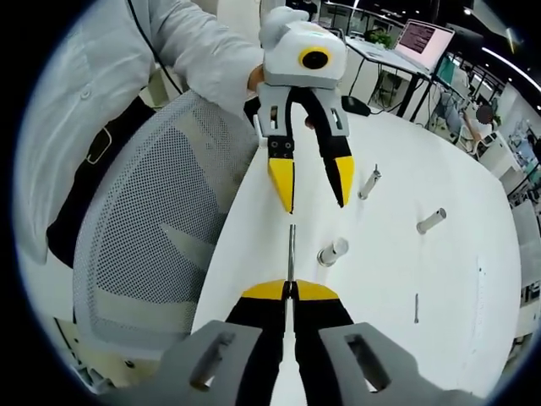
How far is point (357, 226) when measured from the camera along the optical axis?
0.262 metres

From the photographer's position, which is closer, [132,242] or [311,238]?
[132,242]

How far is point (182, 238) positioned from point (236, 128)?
0.685ft

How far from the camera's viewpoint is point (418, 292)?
20.2cm

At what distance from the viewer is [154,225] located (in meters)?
0.191

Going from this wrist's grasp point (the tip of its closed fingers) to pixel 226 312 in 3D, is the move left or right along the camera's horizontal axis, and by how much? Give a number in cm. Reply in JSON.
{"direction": "left", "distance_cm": 7.8}

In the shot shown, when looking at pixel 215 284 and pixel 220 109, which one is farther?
pixel 220 109

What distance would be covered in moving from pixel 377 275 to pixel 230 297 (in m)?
0.211

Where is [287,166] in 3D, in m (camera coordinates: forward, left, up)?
(0.150, -0.004, 0.032)

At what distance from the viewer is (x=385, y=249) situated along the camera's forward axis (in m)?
0.242

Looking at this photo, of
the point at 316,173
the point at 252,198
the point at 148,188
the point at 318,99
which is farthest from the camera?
the point at 316,173

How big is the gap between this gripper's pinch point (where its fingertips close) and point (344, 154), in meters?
0.127

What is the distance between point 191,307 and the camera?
0.732ft

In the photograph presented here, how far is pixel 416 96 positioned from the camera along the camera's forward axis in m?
1.206

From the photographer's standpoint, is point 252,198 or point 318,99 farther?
point 252,198

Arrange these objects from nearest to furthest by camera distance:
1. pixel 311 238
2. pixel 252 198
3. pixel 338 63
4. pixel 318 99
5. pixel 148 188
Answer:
pixel 338 63, pixel 318 99, pixel 148 188, pixel 311 238, pixel 252 198

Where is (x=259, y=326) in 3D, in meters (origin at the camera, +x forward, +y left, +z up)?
(0.059, 0.010, -0.050)

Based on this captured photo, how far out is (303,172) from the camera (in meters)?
0.311

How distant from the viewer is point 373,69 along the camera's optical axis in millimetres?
1196

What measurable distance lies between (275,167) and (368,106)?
0.489m

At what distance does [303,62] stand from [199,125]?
0.188 metres

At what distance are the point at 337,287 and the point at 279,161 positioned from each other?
7.16 inches

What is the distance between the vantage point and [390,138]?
0.383 m

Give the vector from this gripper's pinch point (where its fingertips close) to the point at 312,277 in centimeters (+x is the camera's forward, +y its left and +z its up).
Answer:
(9.8, -3.6, -3.7)

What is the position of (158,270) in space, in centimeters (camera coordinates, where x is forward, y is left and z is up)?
(19.0, 17.2, -9.3)

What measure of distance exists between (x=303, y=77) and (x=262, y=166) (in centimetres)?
19.4

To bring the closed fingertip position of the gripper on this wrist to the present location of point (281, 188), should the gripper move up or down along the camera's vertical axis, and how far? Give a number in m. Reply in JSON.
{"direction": "up", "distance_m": 0.075}
